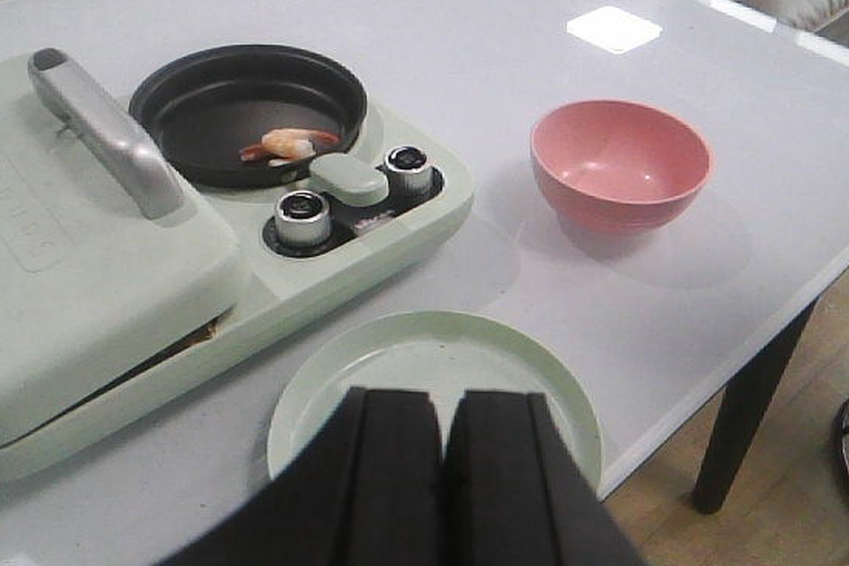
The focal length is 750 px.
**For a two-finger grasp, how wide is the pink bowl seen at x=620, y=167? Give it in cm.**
~13.2 centimetres

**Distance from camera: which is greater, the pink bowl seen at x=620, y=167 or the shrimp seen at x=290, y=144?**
The pink bowl

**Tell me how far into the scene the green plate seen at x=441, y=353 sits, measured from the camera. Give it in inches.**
~19.0 inches

